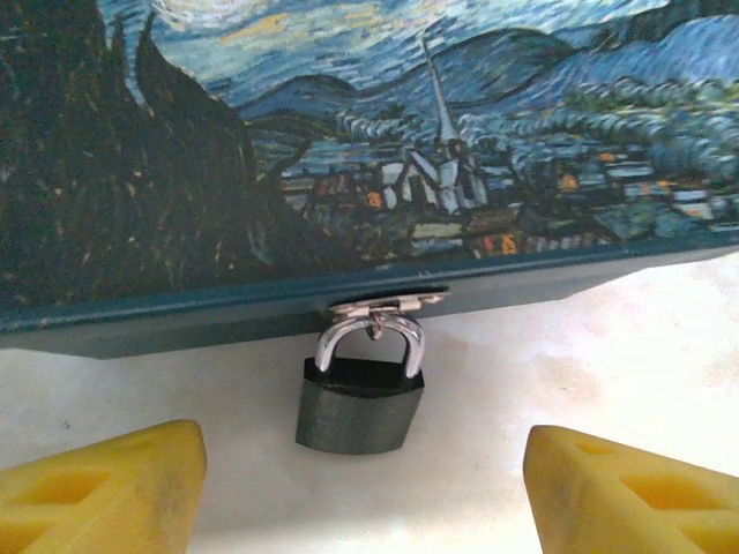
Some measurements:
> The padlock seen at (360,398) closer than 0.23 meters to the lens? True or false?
True
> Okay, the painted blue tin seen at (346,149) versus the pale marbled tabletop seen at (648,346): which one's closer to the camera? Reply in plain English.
The painted blue tin is nearer.
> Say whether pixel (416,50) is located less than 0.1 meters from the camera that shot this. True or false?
True
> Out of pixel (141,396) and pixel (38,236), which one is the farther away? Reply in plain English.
Pixel (141,396) is the more distant one.
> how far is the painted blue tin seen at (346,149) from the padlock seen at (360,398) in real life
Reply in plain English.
Roughly 0.063 meters in a straight line.
